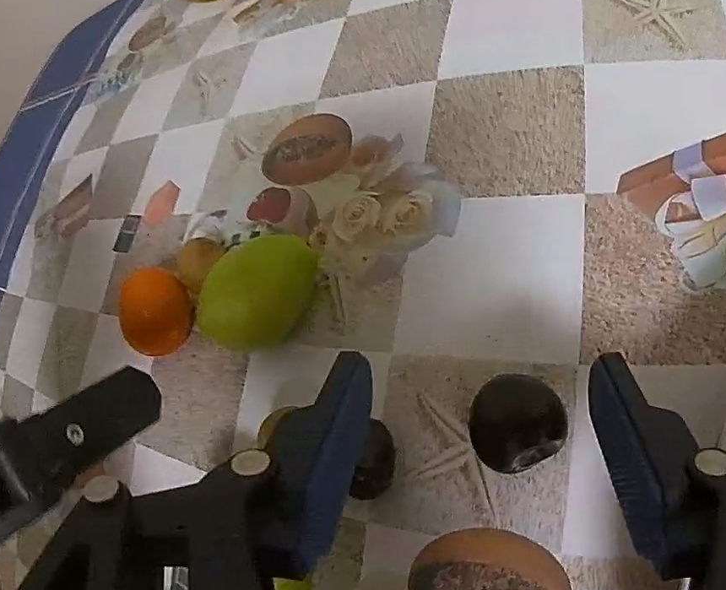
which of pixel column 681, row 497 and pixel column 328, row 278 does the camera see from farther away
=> pixel column 328, row 278
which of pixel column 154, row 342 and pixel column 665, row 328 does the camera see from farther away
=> pixel column 154, row 342
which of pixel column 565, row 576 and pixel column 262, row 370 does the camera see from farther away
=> pixel column 262, row 370
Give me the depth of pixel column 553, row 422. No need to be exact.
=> 13 cm
